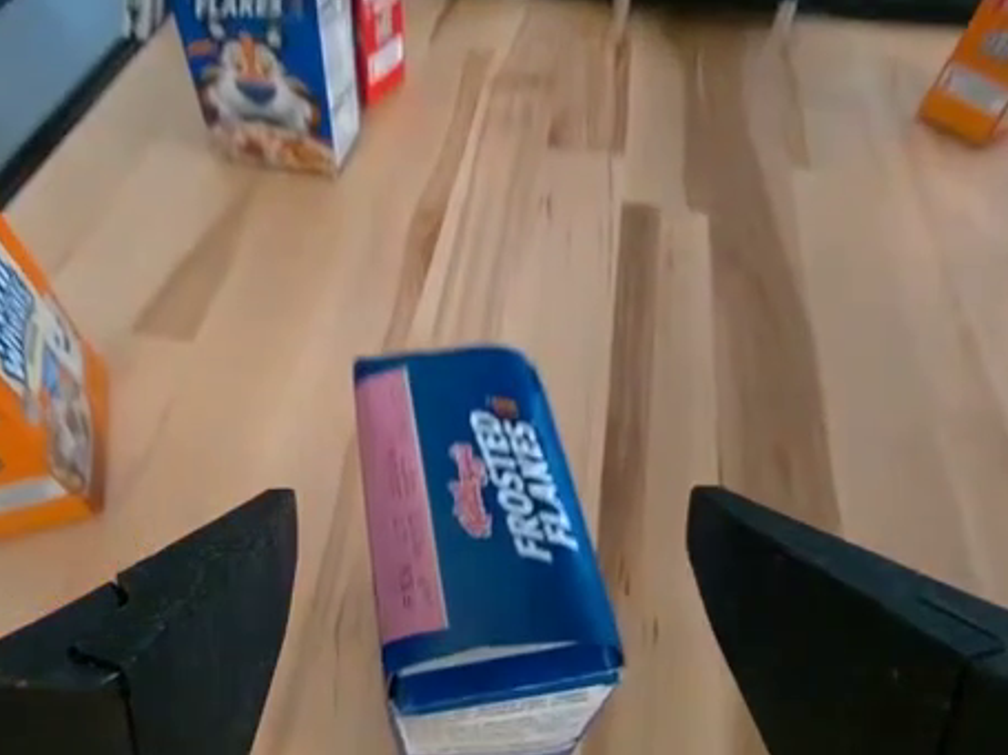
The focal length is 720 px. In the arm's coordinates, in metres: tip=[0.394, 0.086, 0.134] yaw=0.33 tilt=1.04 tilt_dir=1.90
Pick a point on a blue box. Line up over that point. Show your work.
Blue box: at (472, 556)
Where the gripper would land: (495, 567)
Error right in the image ~ -0.004 m
Error up in the image ~ 0.001 m
Image right, in the arm's axes = (cos(yaw), sin(yaw)) = (cos(0.33), sin(0.33)) = (0.946, 0.324)
Image up, in the arm's axes = (-sin(yaw), cos(yaw)) = (-0.324, 0.946)
Move = error right * image right + error up * image up = -0.004 * (0.946, 0.324) + 0.001 * (-0.324, 0.946) = (-0.004, 0.000) m
New position = tip + move = (0.394, 0.086) + (-0.004, 0.000) = (0.390, 0.086) m
Length of the move = sqrt((-0.004)**2 + 0.000**2) = 0.004 m
Lined up before the move (within 0.02 m)? 0.004 < 0.02, so yes
